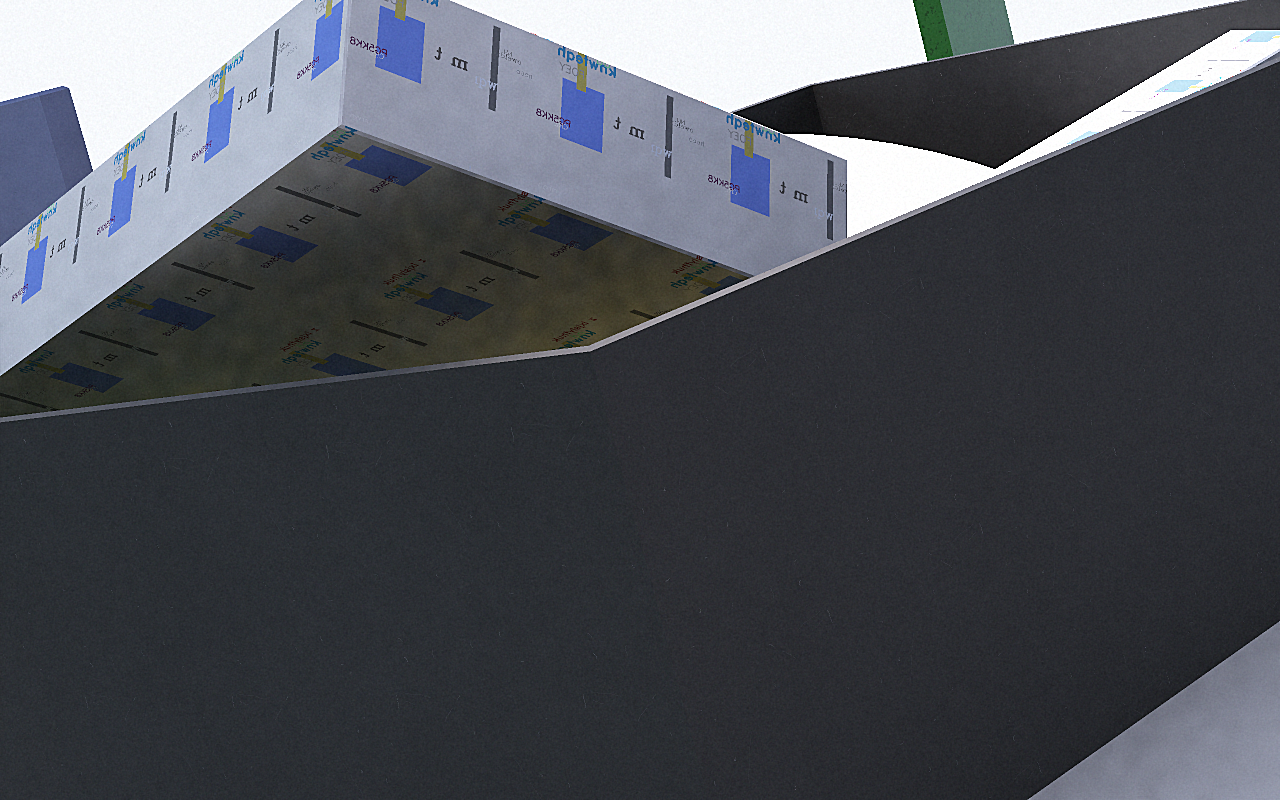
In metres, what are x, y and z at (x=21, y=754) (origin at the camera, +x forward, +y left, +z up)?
(0.923, 0.199, -0.114)

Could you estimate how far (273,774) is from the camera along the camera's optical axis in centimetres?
83.8

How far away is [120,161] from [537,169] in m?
0.165

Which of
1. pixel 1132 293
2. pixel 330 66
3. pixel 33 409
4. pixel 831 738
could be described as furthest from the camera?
pixel 33 409

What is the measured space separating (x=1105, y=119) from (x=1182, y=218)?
0.233m

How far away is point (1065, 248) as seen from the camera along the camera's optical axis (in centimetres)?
85.4

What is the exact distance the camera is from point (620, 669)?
0.729m

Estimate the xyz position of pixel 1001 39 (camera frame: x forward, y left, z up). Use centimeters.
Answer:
(347.6, -43.8, 43.7)

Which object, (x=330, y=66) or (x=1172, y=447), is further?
(x=1172, y=447)

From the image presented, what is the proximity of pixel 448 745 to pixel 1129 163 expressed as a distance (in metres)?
0.281

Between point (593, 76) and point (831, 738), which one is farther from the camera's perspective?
point (593, 76)

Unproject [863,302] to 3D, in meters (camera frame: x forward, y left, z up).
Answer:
(0.782, -0.061, 0.027)

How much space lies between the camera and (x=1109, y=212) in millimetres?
872

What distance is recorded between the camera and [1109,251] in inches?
34.28

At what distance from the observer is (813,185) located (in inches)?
35.94

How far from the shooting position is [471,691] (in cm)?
76.9

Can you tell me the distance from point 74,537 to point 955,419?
10.62 inches

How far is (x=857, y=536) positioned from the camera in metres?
0.773

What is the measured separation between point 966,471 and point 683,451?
11.8 centimetres

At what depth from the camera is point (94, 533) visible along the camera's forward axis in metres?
0.861

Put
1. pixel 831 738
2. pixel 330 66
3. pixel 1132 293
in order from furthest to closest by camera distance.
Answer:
1. pixel 1132 293
2. pixel 330 66
3. pixel 831 738

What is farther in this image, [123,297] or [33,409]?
[33,409]

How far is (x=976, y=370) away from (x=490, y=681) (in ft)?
0.552
